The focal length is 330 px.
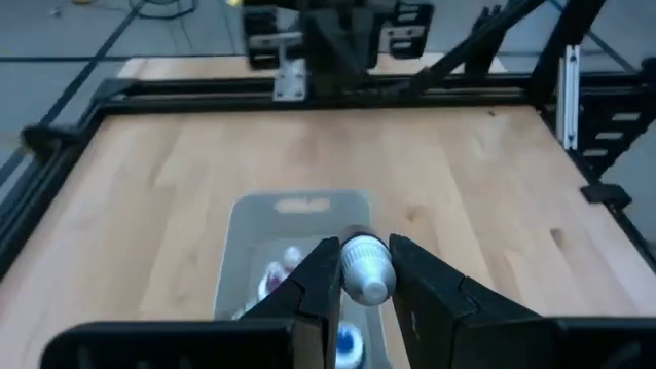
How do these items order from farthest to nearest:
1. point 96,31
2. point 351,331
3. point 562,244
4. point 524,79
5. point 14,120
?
1. point 96,31
2. point 14,120
3. point 524,79
4. point 562,244
5. point 351,331

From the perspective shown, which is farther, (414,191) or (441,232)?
(414,191)

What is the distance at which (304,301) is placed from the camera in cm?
6.4

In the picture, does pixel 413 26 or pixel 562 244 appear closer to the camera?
pixel 413 26

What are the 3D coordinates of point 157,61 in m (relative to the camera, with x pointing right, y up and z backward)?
(-0.329, 0.238, -0.644)

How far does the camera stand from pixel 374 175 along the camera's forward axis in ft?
1.52

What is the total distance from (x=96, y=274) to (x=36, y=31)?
3255mm

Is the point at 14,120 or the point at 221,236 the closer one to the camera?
the point at 221,236

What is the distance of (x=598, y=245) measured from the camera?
0.39 m

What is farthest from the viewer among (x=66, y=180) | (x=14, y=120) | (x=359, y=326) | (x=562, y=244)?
(x=14, y=120)

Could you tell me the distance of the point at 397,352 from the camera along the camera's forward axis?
31.3 centimetres

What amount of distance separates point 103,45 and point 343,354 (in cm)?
300.1

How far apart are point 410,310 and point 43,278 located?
44.2cm

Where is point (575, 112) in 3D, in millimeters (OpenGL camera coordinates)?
(384, 112, -510)

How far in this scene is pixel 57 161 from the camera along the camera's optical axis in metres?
0.46

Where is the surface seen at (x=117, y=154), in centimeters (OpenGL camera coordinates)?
(-31.1, 4.4, -49.3)

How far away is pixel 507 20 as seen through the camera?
49.9cm

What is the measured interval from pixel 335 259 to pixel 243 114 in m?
0.51

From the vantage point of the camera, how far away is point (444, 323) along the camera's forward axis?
6.4cm

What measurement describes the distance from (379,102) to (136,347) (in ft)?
1.85

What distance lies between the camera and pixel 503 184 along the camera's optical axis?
17.81 inches

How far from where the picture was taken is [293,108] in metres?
0.56

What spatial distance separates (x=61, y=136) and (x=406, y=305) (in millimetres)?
574
